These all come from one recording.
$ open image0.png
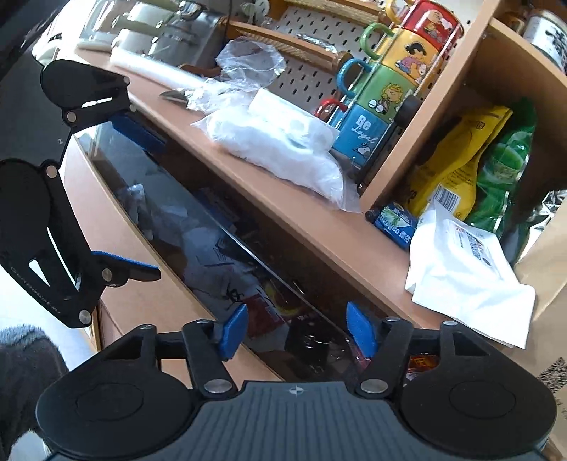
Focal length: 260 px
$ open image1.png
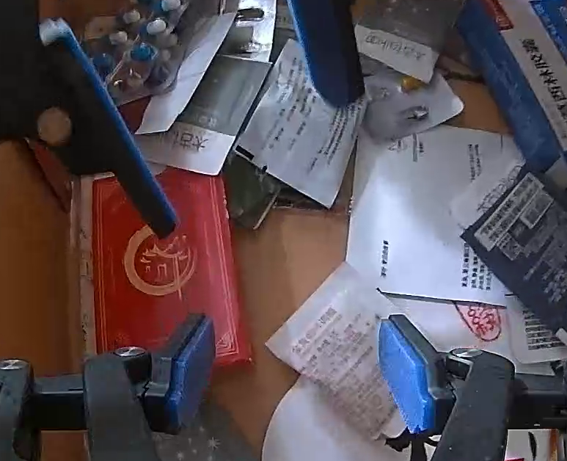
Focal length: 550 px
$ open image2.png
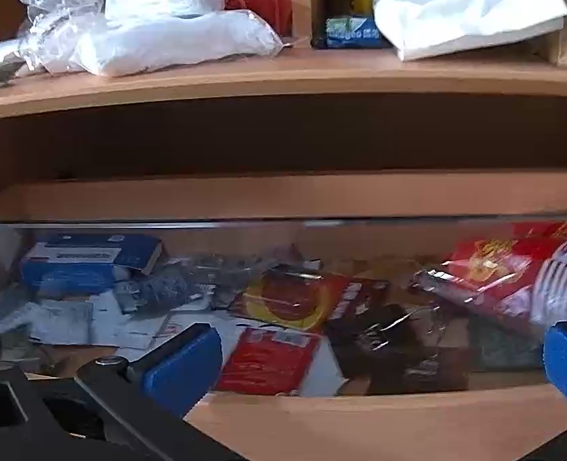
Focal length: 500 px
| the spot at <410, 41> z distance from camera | 245 mm. |
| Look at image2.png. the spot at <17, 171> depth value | 514 mm. |
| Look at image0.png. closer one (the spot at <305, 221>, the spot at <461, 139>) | The spot at <305, 221>. |
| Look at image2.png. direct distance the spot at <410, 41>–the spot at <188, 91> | 127 mm. |
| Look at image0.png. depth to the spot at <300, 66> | 495 mm. |
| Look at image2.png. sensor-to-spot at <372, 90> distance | 267 mm. |
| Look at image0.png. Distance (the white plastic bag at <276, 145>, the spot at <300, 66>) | 416 mm. |
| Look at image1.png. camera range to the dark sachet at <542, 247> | 263 mm. |
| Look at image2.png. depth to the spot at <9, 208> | 473 mm. |
